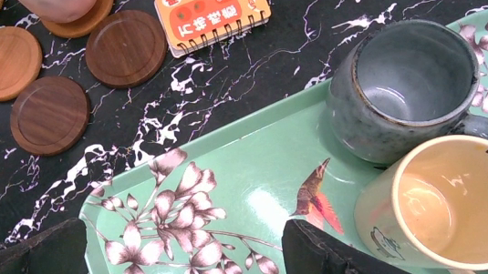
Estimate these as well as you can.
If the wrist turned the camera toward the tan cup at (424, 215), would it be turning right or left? right
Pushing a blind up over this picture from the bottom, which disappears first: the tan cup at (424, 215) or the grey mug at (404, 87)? the tan cup
